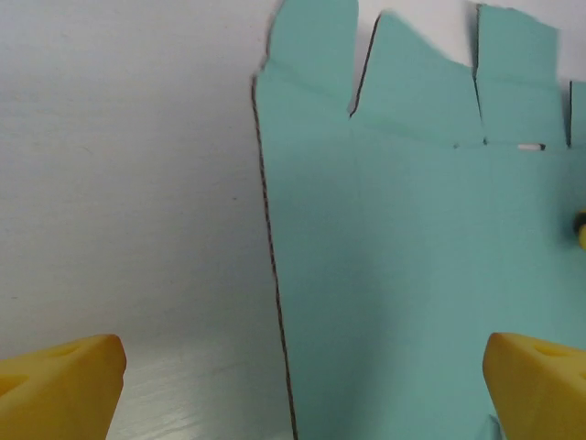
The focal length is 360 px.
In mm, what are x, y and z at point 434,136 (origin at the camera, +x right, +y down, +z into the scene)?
(80, -46, 197)

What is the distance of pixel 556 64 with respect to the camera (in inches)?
10.67

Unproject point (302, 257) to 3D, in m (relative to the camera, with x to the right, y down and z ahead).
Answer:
(0.005, 0.015, 0.151)

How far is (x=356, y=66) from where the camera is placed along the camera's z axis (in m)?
0.176

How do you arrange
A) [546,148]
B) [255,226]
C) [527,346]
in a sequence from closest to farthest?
[527,346] → [255,226] → [546,148]

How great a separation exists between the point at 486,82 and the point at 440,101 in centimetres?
4.9

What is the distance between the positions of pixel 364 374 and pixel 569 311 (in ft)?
0.600

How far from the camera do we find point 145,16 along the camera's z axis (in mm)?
129

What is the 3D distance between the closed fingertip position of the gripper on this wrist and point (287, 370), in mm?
57

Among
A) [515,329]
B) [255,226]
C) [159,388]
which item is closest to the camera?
[159,388]

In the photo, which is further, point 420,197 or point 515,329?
point 515,329

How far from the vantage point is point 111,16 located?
0.124 metres

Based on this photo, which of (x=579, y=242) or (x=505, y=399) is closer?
(x=505, y=399)

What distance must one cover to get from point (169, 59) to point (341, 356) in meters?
0.138

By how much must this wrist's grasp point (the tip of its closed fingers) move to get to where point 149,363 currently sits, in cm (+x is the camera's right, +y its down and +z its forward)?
(-4.9, 1.4, 2.7)

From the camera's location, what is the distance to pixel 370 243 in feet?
0.553

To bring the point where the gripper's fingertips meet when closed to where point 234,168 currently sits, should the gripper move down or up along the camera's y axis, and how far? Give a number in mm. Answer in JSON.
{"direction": "up", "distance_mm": 55}

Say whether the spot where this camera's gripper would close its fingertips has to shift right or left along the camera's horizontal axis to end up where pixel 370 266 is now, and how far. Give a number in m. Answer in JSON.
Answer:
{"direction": "right", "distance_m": 0.035}

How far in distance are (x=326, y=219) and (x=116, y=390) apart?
100 mm

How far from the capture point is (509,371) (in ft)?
0.271

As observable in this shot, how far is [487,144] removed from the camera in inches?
8.66

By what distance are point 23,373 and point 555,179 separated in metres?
0.311

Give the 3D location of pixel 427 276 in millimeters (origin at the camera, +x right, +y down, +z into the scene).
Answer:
(70, 29, 184)

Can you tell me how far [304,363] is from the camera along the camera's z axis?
0.147m

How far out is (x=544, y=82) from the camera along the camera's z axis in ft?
0.852

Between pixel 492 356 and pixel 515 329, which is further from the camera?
pixel 515 329

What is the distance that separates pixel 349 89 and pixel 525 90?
15.6 centimetres
